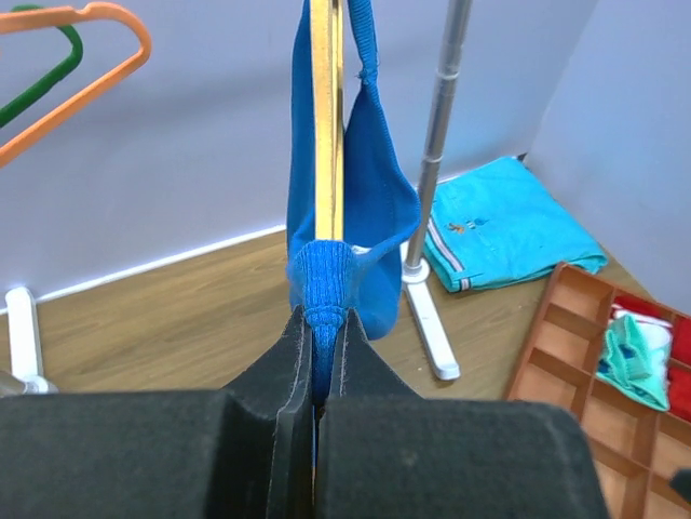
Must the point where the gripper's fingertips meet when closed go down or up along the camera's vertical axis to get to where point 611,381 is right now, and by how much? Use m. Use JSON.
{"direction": "down", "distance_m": 0.134}

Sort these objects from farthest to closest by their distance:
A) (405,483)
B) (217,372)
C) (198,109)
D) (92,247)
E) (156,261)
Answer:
(156,261)
(92,247)
(217,372)
(198,109)
(405,483)

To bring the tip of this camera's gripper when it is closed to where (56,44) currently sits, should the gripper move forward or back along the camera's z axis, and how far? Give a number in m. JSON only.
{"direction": "forward", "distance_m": 0.284}

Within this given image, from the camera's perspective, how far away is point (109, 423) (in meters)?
0.032

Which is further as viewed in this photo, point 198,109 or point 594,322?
point 594,322

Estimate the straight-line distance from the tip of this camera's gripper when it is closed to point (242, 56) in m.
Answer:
0.479

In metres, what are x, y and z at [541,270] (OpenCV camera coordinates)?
(0.318, 0.010, 0.694)

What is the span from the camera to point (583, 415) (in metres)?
0.530

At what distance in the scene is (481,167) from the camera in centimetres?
83.2

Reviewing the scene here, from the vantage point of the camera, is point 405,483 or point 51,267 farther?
point 51,267

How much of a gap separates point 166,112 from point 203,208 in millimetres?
171

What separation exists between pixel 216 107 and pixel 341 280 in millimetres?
509

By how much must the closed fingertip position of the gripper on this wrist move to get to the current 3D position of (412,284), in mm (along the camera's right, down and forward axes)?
(108, 13, 519)

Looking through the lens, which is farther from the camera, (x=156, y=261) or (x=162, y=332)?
(x=156, y=261)

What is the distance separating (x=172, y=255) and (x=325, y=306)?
66.2 centimetres

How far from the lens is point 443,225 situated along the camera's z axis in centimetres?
73.7

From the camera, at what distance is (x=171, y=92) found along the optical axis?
51.9 cm

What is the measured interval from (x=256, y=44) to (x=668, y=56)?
58.6 cm

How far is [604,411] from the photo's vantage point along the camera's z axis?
57.6cm

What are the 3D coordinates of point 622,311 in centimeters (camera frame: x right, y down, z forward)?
(40.0, 6.9, 61.1)

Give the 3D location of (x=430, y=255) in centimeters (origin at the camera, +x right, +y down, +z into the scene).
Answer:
(13.6, -1.5, 70.6)

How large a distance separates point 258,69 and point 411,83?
0.243m

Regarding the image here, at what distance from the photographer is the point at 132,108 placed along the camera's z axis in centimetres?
51.4

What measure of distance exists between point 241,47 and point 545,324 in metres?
0.582

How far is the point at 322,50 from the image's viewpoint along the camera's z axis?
5.33 inches

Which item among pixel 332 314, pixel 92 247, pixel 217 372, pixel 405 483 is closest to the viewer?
pixel 405 483

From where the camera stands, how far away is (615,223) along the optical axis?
0.775 m
